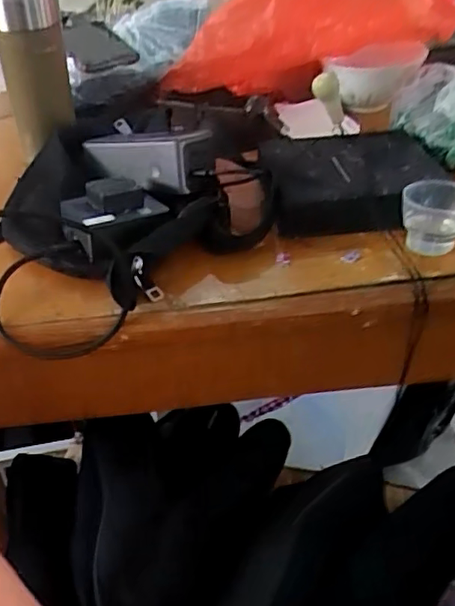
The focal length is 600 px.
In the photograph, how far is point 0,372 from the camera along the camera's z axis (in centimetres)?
44.4

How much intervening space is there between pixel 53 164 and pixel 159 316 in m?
0.240

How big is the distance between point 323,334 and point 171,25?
0.513 metres

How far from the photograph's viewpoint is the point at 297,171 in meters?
0.565

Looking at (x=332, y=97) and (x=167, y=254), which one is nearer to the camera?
(x=167, y=254)

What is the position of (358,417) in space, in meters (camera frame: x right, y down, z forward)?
(0.210, 0.189, 0.990)

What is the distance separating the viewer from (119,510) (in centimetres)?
52.0

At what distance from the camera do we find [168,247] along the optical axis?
49.3cm

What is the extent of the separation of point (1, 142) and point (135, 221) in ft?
1.275

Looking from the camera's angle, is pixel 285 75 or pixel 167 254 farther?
pixel 285 75

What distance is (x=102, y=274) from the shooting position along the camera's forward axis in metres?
0.491

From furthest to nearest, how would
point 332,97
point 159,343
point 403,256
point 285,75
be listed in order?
1. point 285,75
2. point 332,97
3. point 403,256
4. point 159,343

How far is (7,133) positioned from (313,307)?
51.2 cm

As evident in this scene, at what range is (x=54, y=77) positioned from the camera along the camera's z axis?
69.6 cm

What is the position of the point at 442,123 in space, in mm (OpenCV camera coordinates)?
(202, -167, 635)

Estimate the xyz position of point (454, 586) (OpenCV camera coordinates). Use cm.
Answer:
(18.2, 22.9, 48.0)

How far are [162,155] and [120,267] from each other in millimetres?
125

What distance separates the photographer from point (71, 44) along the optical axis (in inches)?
34.30

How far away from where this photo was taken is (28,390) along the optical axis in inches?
18.41

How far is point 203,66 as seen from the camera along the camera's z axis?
76.7 centimetres

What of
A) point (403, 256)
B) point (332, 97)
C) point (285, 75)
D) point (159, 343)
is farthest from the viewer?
point (285, 75)

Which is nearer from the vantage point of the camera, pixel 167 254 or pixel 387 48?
pixel 167 254
